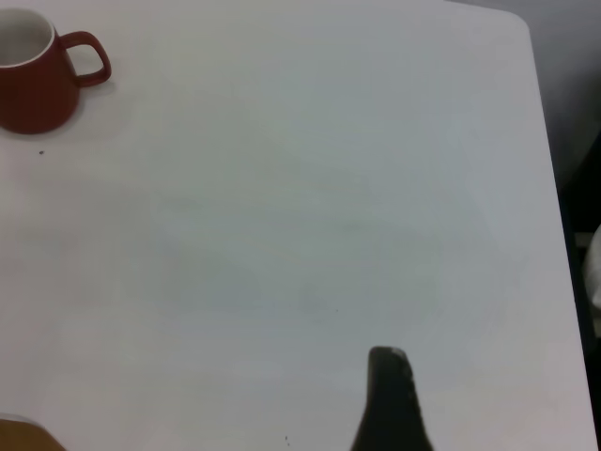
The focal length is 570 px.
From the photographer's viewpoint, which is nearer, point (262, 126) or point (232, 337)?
point (232, 337)

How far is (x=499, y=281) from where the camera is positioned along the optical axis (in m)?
0.517

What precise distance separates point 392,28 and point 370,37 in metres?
0.032

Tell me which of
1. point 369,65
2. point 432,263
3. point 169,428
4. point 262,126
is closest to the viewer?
point 169,428

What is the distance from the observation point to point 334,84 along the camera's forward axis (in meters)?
0.617

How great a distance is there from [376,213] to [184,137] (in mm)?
202

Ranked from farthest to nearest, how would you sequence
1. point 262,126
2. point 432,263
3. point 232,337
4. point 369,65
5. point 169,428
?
point 369,65 > point 262,126 > point 432,263 > point 232,337 > point 169,428

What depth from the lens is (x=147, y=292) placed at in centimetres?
48.0

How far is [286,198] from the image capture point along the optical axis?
21.24 inches

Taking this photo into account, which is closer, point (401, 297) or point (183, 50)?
point (401, 297)

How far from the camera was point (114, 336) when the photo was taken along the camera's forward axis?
459mm

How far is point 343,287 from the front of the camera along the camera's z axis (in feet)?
1.639

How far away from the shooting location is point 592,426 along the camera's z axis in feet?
1.511

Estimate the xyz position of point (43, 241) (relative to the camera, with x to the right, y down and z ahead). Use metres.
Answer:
(-0.216, 0.009, 0.495)

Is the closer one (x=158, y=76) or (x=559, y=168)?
(x=158, y=76)

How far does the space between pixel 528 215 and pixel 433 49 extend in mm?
228

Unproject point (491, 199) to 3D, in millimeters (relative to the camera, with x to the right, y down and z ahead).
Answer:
(192, -30, 561)

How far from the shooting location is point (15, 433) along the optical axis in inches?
16.39

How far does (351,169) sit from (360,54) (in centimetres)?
16.0

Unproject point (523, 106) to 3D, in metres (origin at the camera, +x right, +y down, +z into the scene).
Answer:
(0.248, -0.134, 0.626)

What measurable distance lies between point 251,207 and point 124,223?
11.4 cm

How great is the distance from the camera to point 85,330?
0.459 metres

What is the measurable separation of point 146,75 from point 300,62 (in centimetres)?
16.5
